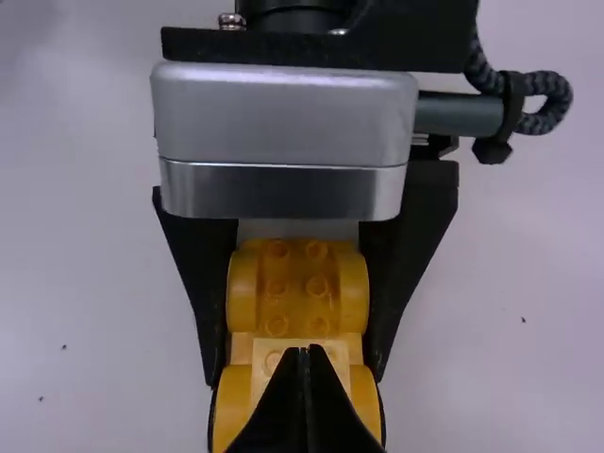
What's the distance between the spot at (142, 162) and the spot at (186, 254)?
A. 4.2 inches
B. 1.9 inches
C. 9.1 inches

A

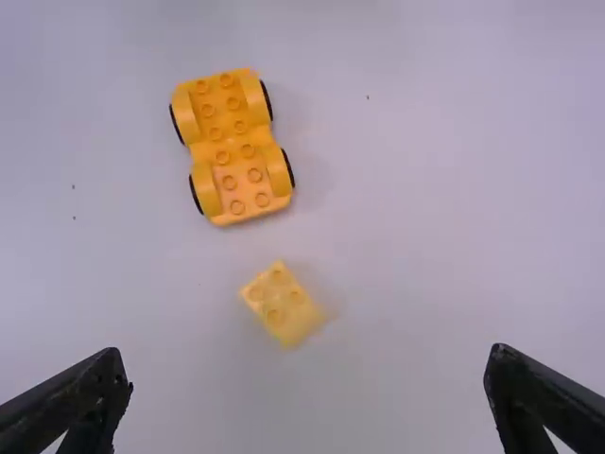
What's the distance between the yellow block seen at (284, 304) and the spot at (2, 243)?
A. 14.6 inches
B. 7.1 inches

B

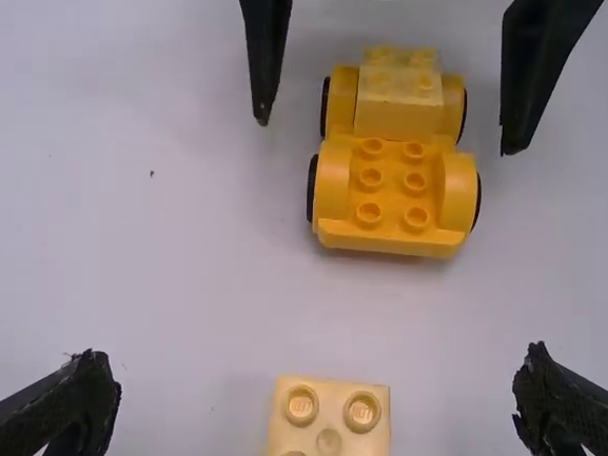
What's the distance between the loose block seen at (330, 431) and the spot at (476, 370)?
A. 1.6 inches
B. 2.3 inches

B

